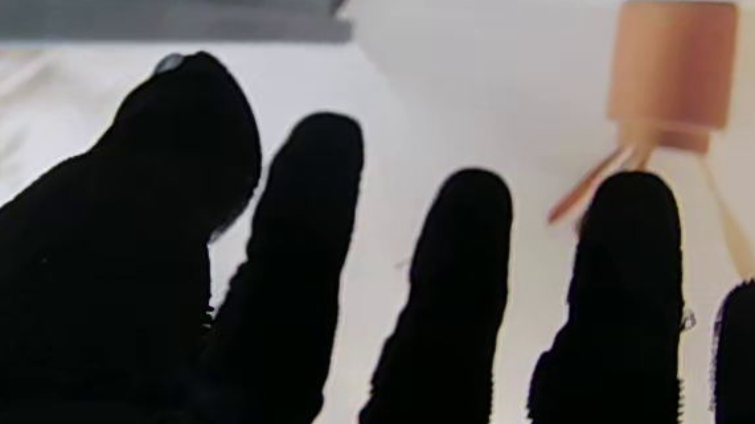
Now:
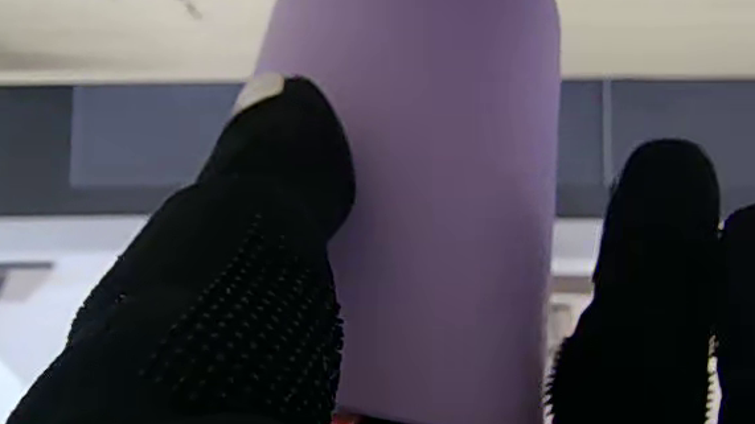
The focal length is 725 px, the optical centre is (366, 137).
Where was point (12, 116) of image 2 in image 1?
out of view
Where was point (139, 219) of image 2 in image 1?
out of view
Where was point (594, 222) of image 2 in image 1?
out of view
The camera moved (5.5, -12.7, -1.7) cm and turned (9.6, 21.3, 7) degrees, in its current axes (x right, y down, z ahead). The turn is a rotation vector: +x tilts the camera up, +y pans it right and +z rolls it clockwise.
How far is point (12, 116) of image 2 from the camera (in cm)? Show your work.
In image 1: out of view, so can't triangulate
Depth ≈ 53.3 cm
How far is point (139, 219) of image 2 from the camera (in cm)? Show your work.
In image 1: out of view, so can't triangulate
Depth ≈ 52.0 cm
